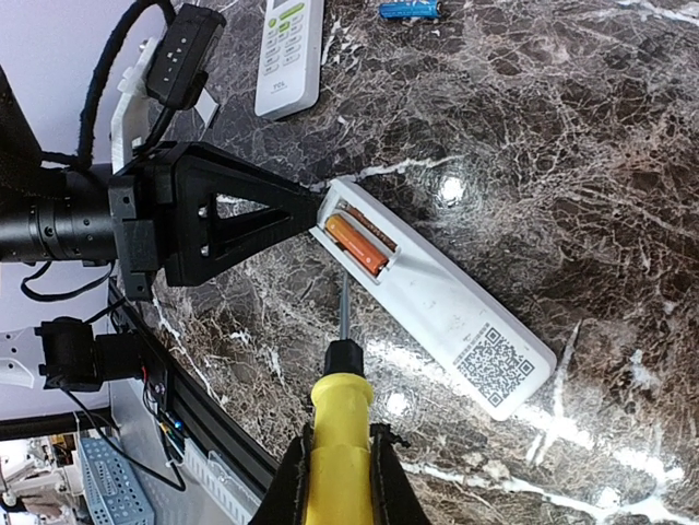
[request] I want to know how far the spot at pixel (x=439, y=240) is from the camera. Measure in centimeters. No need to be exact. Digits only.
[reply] 18
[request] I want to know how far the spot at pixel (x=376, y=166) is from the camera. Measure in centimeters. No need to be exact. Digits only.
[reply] 21
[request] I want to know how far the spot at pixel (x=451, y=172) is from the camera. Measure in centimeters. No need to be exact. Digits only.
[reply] 18
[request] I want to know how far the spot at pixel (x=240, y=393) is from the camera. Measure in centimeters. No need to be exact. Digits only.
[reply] 30
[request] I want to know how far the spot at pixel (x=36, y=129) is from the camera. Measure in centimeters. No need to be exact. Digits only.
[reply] 42
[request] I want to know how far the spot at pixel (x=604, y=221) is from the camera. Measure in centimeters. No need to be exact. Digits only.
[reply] 13
